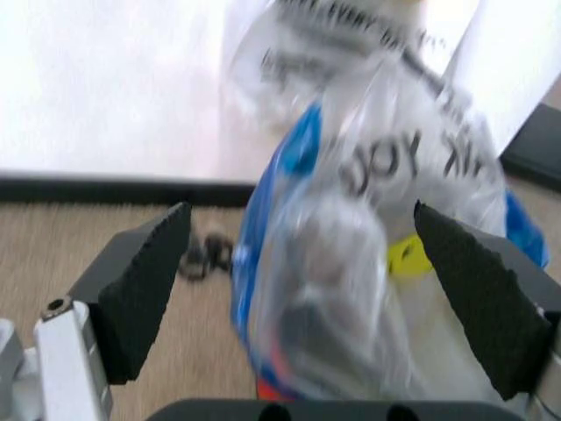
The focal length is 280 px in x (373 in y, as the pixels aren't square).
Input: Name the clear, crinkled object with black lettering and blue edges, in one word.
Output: Bag
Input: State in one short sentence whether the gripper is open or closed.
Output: The gripper is open.
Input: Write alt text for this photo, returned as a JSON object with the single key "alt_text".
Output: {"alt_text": "Blurry view from a gripper with dark fingers on either side of clear plastic packaging with black lettering and blue edges, next to a white surface."}
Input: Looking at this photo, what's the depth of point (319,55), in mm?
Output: about 409 mm
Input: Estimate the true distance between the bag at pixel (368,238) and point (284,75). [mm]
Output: about 256 mm
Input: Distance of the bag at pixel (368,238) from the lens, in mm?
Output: about 208 mm
